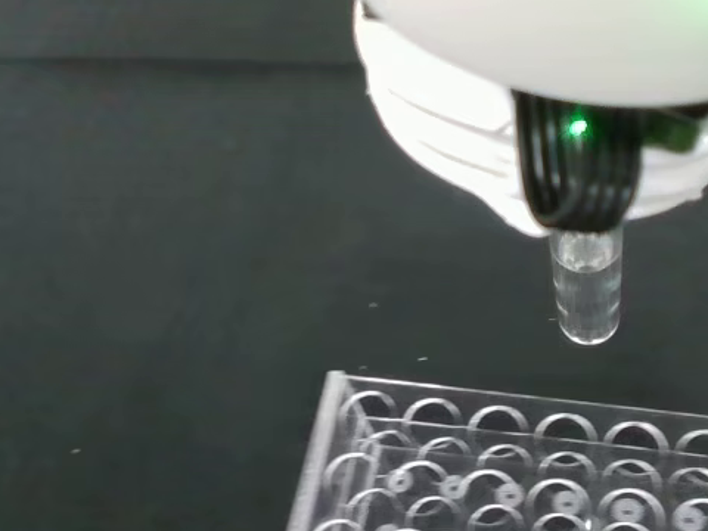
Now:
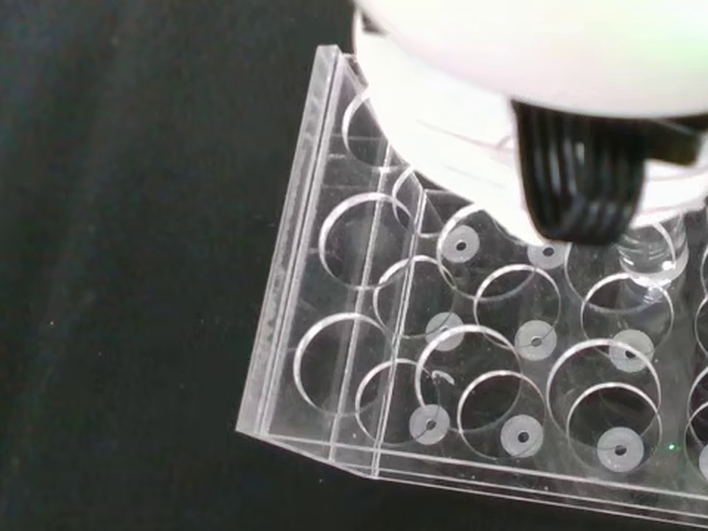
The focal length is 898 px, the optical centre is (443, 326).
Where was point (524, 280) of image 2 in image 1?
[440, 505]
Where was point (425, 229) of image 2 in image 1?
[380, 471]
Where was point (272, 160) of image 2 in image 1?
[282, 419]
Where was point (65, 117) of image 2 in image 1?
[143, 384]
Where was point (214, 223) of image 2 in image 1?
[240, 459]
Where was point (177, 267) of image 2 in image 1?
[213, 488]
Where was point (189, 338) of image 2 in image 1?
out of view
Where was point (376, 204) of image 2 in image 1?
[355, 455]
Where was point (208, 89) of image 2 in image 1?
[242, 371]
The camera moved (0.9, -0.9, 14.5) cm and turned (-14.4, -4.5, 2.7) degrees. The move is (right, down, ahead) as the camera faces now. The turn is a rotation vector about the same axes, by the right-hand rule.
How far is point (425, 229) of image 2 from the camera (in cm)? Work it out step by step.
Match in image 1: (380, 471)
Lens distortion: small
With the camera's turn undone = (380, 471) rotated by (14.4, 4.5, -2.7) degrees = (453, 245)
Disparity in x = 453 - 425 = 28 px
Pixels from centre = 453 - 443 = 10 px
Depth = (focal length · move right - pixels from centre · move ahead) / disparity = (898 · 0.9 - 10 · 14.5) / 28 = (808.2 - 145) / 28 = 663.2 / 28 = 23.7 cm
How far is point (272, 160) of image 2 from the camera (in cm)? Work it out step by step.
Match in image 1: (282, 419)
Lens distortion: small
With the camera's turn undone = (282, 419) rotated by (14.4, 4.5, -2.7) degrees = (353, 198)
Disparity in x = 353 - 272 = 81 px
Pixels from centre = 353 - 443 = -90 px
Depth = (focal length · move right - pixels from centre · move ahead) / disparity = (898 · 0.9 - (-90) · 14.5) / 81 = (808.2 - (-1305)) / 81 = 2113.2 / 81 = 26.1 cm
